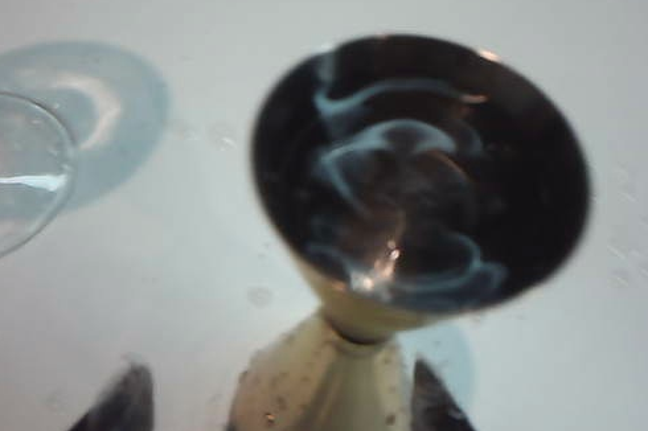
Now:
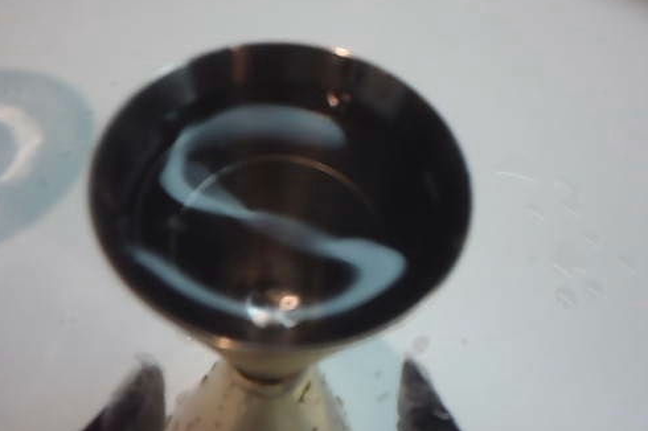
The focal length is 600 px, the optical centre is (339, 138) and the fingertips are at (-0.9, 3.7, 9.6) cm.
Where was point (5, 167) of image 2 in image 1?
[88, 135]
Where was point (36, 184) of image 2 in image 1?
[116, 152]
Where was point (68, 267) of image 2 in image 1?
[149, 232]
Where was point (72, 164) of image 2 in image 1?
[150, 134]
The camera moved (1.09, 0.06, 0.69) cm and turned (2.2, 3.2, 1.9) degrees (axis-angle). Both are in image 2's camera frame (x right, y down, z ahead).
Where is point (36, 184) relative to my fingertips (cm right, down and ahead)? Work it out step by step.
In image 1: (116, 152)
Lens distortion: small
Corrected for the turn = (116, 152) rotated by (-2.2, -3.2, -1.9) degrees = (78, 184)
Shift in x = 78 - 36 = 42 px
Pixels from centre = 78 - 339 = -261 px
Depth = (focal length · move right - pixels from centre · move ahead) / shift = (600 · 1.09 - (-261) · 0.69) / 42 = (654 - (-180.09)) / 42 = 834.09 / 42 = 19.9 cm
Right of the camera = (x - centre x) · depth / focal length = (36 - 339) · 19.9 / 600 = -10.0 cm
Down from the camera = (y - centre y) · depth / focal length = (184 - 138) · 19.9 / 600 = 1.5 cm
Offset = (right, down, depth) - fingertips = (-10.0, 1.5, 19.9) - (-0.9, 3.7, 9.6) = (-9.1, -2.2, 10.3) cm
Would closing now pinch that exact spot? no
